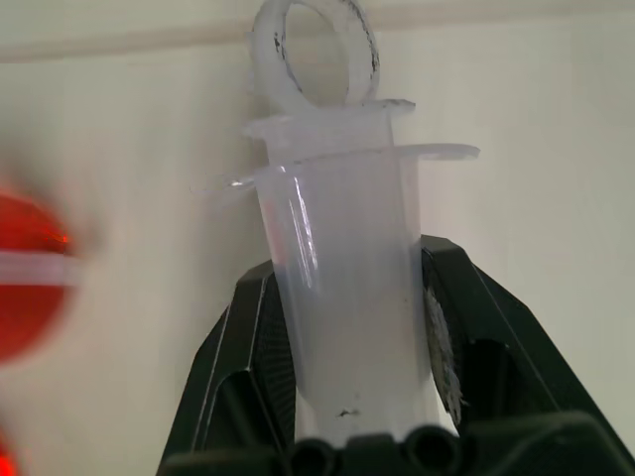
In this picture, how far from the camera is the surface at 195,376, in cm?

Close to 6.4 centimeters.

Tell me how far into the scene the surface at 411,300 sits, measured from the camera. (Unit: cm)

Estimated at 8.0 centimeters.

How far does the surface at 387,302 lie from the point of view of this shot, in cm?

It's 7.9 centimeters away.

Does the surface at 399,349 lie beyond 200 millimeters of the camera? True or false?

false

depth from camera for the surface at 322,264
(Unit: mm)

Maybe 77 millimeters.

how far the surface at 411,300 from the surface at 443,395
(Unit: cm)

Around 1.9 centimeters.

